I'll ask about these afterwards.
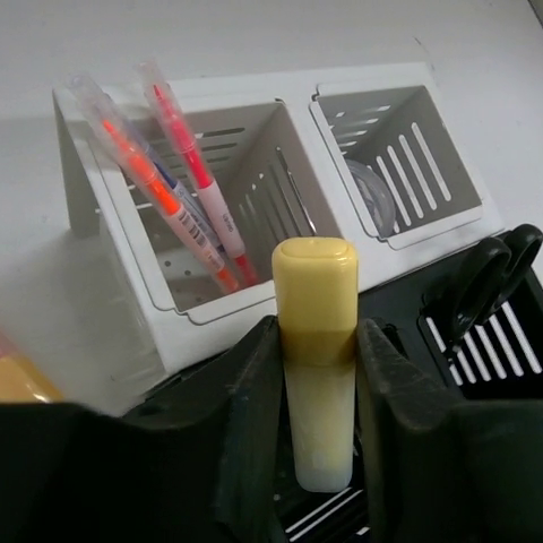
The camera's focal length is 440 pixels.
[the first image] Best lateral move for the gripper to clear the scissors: left.
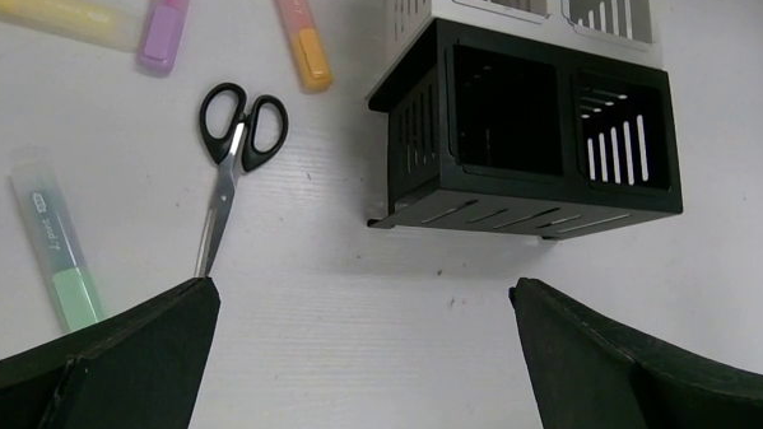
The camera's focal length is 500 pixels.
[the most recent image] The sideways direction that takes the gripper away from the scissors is right.
